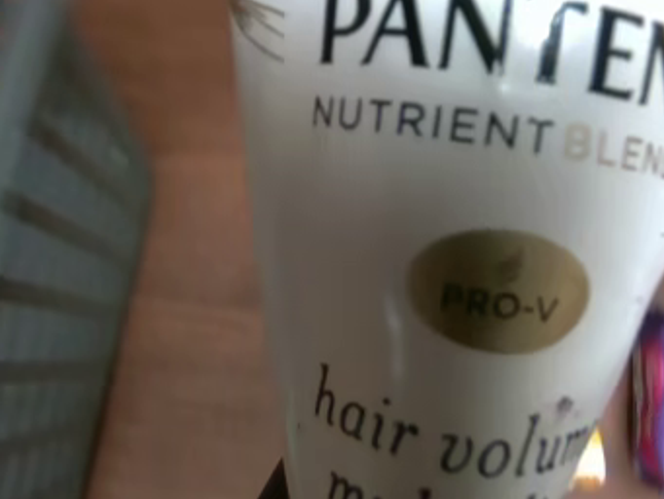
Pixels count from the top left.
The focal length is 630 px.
- Depth to the spot at pixel (x=460, y=357), please. Give it in mm. Roughly is fine. Write numbers in words.
- fifty-two millimetres
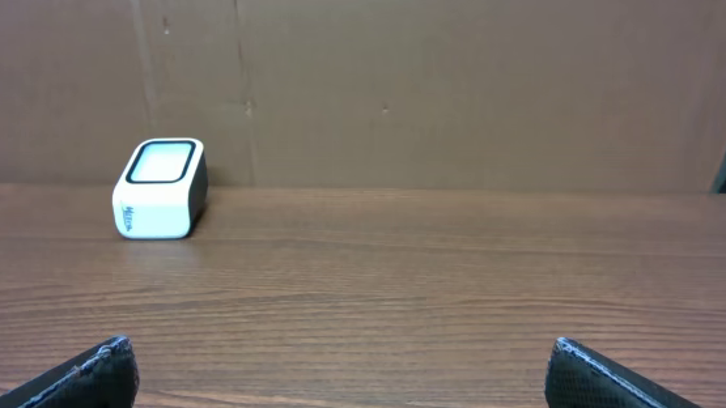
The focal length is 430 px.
- Depth to the spot at pixel (x=309, y=103), please. Give it in mm. Roughly is fine. Write numbers in words.
- five hundred ninety-four millimetres
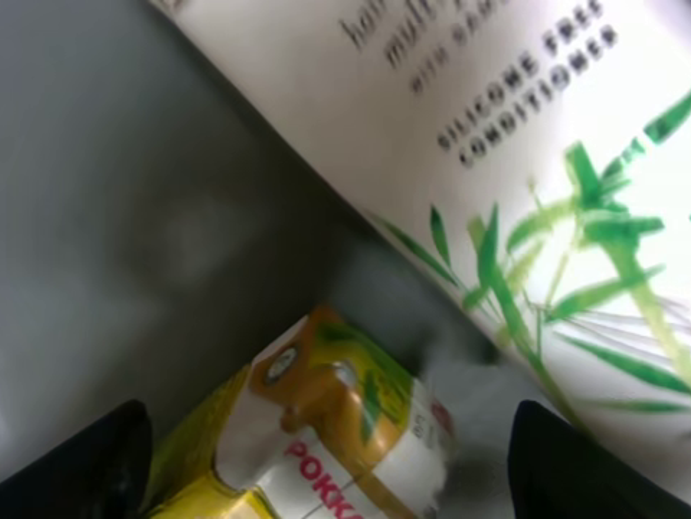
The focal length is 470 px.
- Depth to the spot at pixel (x=69, y=232), please. Give it in mm. Roughly is fine. Write numbers in words.
- one hundred fourteen millimetres
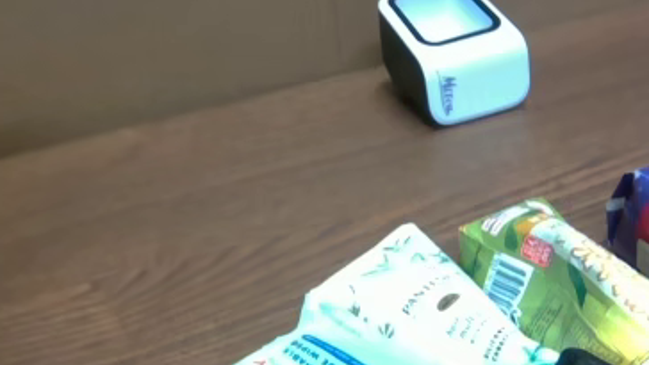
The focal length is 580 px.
- Depth to the spot at pixel (x=211, y=346), please. Give it in mm. Roughly is fine. Write numbers in words.
- three hundred twenty-four millimetres
